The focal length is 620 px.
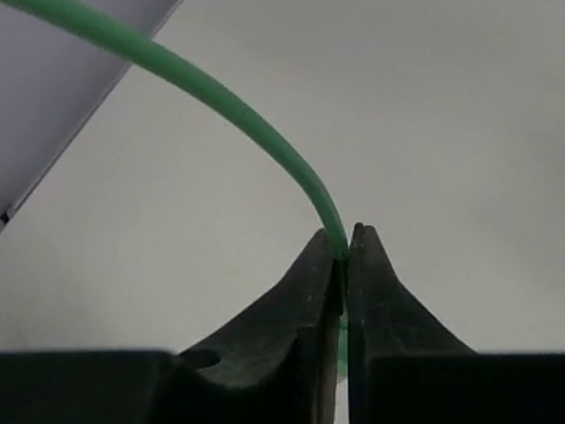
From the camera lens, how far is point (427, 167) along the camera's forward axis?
38.0cm

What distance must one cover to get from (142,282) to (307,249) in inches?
15.54

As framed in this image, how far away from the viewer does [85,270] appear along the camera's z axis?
553 mm

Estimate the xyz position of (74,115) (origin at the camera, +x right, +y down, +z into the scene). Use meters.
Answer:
(-0.230, -0.109, 0.725)

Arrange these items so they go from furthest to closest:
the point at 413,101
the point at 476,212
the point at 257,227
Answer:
the point at 257,227
the point at 413,101
the point at 476,212

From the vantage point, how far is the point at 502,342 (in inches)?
12.24

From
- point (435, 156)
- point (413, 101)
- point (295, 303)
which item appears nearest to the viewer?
point (295, 303)

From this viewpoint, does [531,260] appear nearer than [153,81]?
Yes

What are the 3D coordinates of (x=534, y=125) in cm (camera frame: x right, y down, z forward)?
(14.7, -5.0, 34.5)

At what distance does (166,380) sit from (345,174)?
38.9 cm

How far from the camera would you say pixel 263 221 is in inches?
17.69

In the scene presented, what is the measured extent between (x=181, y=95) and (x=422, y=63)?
24.5 cm

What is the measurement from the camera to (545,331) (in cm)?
29.9

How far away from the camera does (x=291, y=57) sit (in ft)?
1.652

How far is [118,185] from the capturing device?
576mm

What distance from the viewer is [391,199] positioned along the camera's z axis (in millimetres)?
388

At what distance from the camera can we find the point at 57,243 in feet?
1.958

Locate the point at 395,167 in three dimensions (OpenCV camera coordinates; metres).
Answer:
(0.073, -0.028, 0.395)

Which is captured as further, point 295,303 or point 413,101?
point 413,101

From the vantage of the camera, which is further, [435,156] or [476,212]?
[435,156]

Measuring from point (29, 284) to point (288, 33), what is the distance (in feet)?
1.054

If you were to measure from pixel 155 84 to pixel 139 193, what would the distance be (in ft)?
0.392

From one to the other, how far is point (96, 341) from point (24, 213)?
0.684 ft
